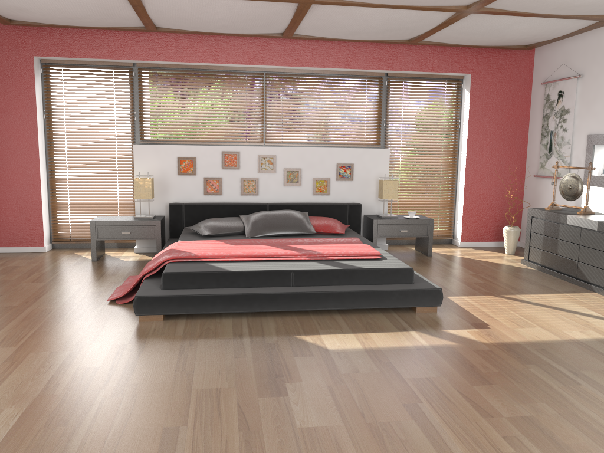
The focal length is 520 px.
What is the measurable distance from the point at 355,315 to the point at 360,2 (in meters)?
2.53

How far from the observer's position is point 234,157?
231 inches

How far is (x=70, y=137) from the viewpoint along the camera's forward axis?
5.85 metres

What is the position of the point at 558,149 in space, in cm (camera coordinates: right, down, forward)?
(287, -86, 586)

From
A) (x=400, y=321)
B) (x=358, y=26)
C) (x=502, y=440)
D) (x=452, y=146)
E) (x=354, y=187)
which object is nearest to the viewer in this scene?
(x=502, y=440)

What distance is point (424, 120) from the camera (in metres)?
6.49

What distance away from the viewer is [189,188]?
5.85m

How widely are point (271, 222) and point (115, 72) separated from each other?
2.50 metres

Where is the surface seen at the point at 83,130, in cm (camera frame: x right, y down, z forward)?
(-245, -108, 587)

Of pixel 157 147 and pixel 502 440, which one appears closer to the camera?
pixel 502 440

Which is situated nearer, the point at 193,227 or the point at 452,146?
the point at 193,227

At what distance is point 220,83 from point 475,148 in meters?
3.15

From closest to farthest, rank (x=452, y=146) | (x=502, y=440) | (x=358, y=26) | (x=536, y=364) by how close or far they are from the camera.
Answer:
(x=502, y=440) < (x=536, y=364) < (x=358, y=26) < (x=452, y=146)

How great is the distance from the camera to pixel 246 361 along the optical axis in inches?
115

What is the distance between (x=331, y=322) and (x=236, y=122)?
3.26m

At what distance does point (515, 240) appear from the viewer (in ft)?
19.8

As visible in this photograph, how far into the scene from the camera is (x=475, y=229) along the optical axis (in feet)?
21.5

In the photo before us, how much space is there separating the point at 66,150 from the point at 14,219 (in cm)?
93

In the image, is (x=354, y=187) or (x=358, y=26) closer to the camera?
(x=358, y=26)

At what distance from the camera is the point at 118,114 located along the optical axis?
19.3 ft

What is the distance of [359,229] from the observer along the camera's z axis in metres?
6.02

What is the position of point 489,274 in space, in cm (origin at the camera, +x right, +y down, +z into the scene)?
(182, 47, 509)

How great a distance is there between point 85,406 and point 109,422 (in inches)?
8.0
